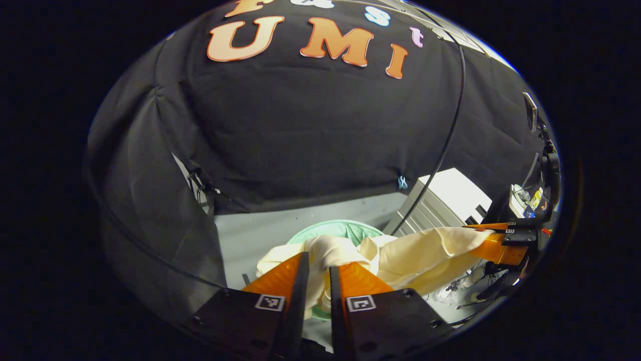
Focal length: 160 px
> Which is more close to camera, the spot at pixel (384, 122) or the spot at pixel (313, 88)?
the spot at pixel (313, 88)
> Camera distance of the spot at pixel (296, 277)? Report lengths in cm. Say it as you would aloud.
nine centimetres
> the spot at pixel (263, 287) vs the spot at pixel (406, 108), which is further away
the spot at pixel (406, 108)
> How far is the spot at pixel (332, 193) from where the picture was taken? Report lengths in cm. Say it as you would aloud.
one hundred eleven centimetres
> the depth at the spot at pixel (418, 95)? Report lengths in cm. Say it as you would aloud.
sixty-two centimetres
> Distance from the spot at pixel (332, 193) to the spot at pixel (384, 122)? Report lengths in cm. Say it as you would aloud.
sixty-three centimetres
